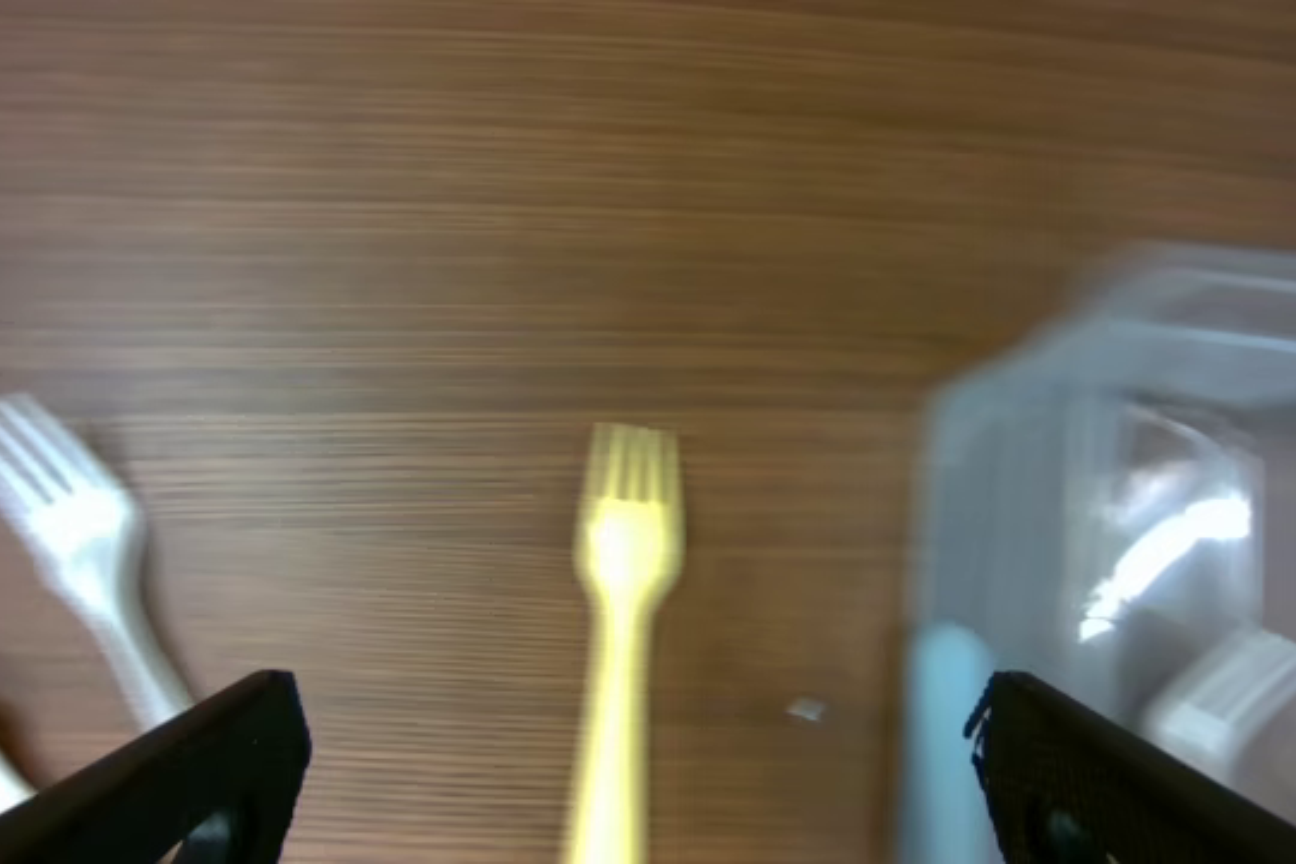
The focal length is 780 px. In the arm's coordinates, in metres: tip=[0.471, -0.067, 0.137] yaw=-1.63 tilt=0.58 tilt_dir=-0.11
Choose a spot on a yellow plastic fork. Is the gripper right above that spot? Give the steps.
Yellow plastic fork: at (630, 507)
Where the gripper would land: (626, 599)
Offset right in the image ≈ 0.000 m
Offset up in the image ≈ 0.028 m
Image right, in the arm's axes = (cos(yaw), sin(yaw)) = (cos(-1.63), sin(-1.63)) = (-0.059, -0.998)
Image up, in the arm's axes = (-sin(yaw), cos(yaw)) = (0.998, -0.059)
Move = offset right · image right + offset up · image up = 0.000 · (-0.059, -0.998) + 0.028 · (0.998, -0.059) = (0.028, -0.002) m
Target = tip + move = (0.471, -0.067) + (0.028, -0.002) = (0.499, -0.069) m
Length of the move = √(0.028² + (-0.002)²) = 0.028 m
Lined up (within 0.02 m)? 0.028 ≥ 0.02, so no
